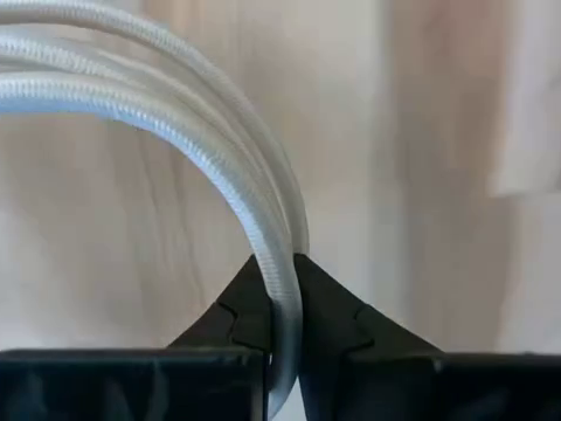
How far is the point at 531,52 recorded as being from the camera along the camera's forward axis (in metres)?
0.126

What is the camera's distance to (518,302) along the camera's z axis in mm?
160

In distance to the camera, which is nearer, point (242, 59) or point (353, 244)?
point (242, 59)

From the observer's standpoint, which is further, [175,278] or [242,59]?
[175,278]

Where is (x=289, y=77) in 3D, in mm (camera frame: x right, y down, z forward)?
(3, -42, 120)

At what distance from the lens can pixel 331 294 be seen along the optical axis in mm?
80

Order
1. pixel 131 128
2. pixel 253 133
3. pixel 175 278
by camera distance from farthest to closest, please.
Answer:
pixel 175 278 > pixel 131 128 > pixel 253 133

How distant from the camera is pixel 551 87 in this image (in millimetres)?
131

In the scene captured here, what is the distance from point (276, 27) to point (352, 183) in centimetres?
5.6

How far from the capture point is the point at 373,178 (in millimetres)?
135

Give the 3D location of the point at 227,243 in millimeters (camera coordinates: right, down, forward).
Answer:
(-20, 12, 137)

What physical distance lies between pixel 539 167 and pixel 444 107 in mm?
43

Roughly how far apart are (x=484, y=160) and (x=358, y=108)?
4.9 cm

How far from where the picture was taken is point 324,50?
4.67 inches

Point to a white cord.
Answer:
[163, 123]

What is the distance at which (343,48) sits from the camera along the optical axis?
0.391 ft

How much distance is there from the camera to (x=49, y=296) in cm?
13.6

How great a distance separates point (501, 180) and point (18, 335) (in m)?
0.192
